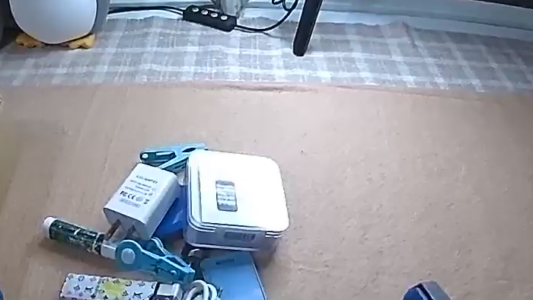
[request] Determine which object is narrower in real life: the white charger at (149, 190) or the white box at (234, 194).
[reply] the white charger
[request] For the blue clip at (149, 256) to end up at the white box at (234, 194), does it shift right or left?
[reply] right
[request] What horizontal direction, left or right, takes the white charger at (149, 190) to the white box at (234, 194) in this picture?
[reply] right
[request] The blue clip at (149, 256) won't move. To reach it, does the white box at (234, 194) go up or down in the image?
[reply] down
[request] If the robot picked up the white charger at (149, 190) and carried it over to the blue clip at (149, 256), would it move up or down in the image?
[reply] down
